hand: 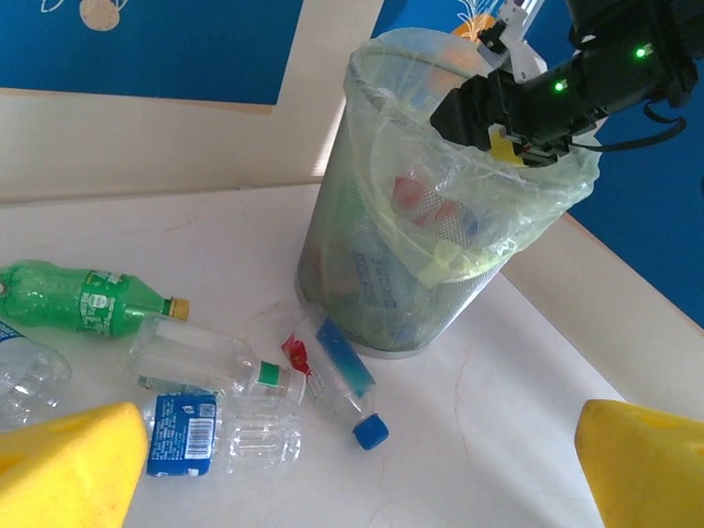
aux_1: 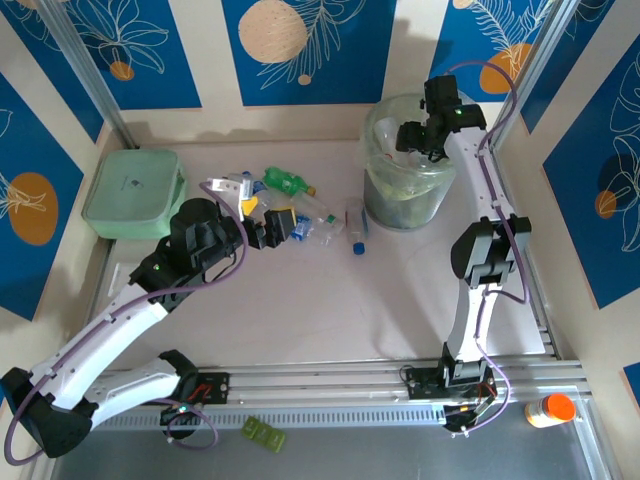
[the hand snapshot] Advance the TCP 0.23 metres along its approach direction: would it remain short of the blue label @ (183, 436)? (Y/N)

N

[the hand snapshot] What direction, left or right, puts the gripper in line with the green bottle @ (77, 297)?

Left

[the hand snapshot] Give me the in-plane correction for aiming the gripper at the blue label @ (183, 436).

Left 0.132 metres, down 0.189 metres

